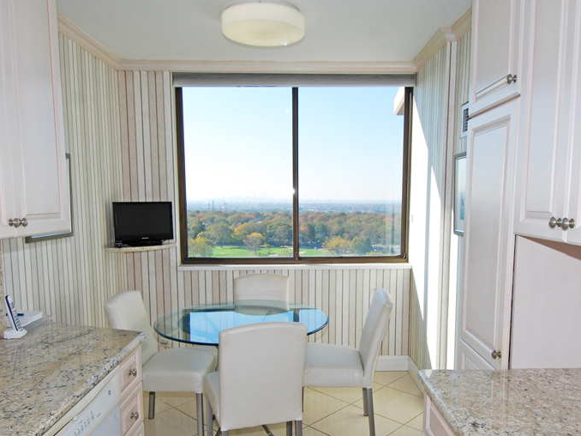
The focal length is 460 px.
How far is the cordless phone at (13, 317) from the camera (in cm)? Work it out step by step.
Opposite edges: (10, 295), (9, 339)
Actual span parallel to the image plane ≈ 19.2 cm
Span in the image = √((10 - 9)² + (339 - 295)²) = 44 px
Distance from the camera = focal length · actual span / span in the image = 460 · 19.2 / 44 = 200.7 cm
